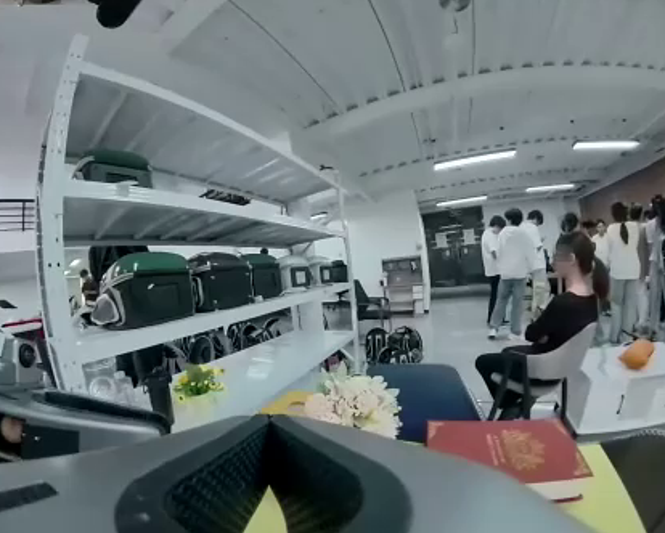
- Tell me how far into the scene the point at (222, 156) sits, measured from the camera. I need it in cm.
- ~124.3 centimeters
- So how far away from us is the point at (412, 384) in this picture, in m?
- ~0.664 meters
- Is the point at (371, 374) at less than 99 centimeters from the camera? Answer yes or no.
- yes
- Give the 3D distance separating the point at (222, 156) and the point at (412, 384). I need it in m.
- ~1.409 meters
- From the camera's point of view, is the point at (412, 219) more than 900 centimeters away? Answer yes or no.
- no
